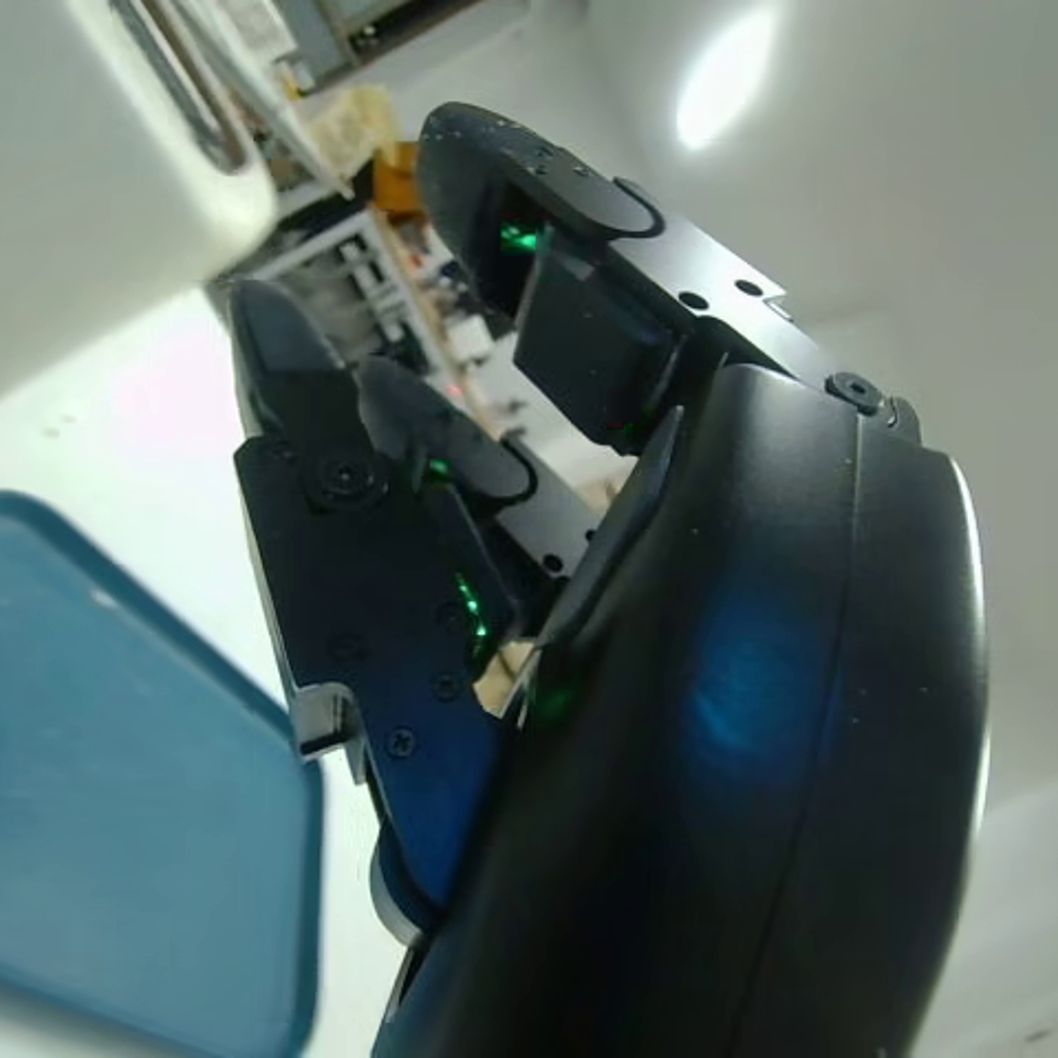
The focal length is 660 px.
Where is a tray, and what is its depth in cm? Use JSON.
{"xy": [29, 794], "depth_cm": 23.2}
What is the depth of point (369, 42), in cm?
521.1
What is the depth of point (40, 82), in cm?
14.7
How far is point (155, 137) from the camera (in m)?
0.16
